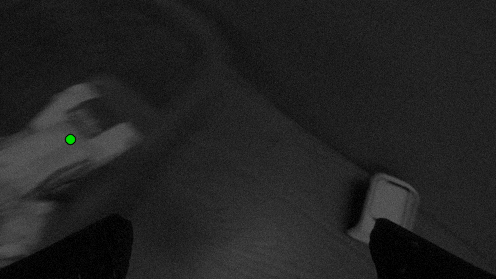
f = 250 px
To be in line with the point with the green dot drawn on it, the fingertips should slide 282 millimeters left.
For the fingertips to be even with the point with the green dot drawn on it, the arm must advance 282 millimeters.
